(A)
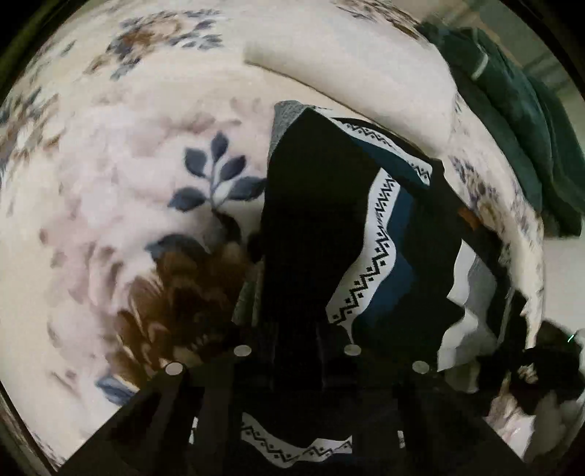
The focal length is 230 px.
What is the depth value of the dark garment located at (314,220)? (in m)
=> 0.131 m
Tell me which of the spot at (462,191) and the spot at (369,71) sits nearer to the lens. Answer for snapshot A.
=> The spot at (369,71)
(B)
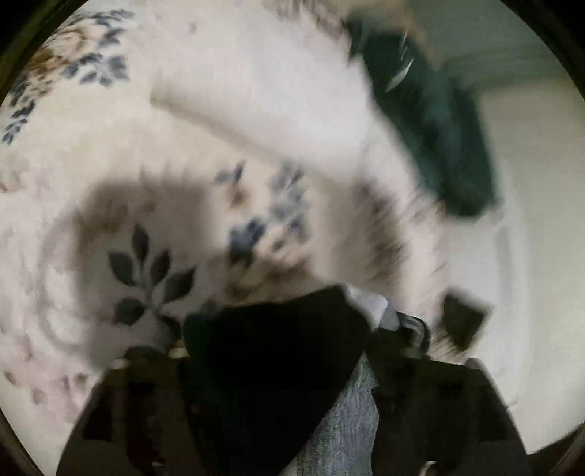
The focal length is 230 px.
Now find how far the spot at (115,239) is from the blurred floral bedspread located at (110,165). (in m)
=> 0.054 m
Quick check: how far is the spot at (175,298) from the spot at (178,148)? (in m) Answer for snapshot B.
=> 0.117 m
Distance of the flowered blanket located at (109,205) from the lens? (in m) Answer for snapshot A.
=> 0.112 m
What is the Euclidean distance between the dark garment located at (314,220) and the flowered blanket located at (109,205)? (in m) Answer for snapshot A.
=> 0.138 m
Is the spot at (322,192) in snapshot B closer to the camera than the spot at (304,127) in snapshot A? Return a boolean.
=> False
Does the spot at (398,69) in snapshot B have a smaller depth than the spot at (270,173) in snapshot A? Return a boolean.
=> False
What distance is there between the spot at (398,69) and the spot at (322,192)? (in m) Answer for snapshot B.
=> 0.421 m
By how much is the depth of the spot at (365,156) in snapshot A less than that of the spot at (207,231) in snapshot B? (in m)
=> 0.028 m
